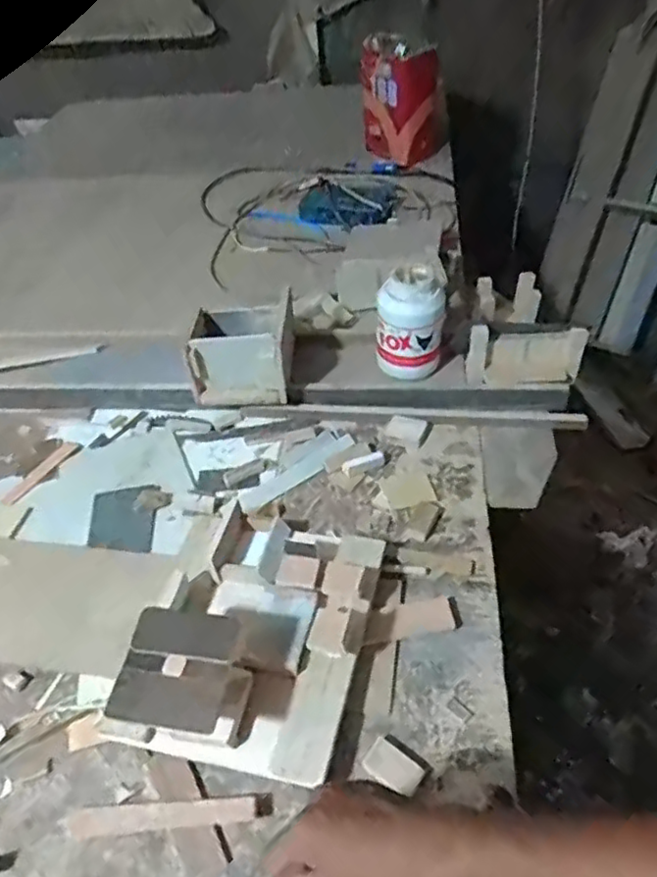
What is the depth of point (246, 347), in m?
0.912
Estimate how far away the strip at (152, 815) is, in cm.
60.0
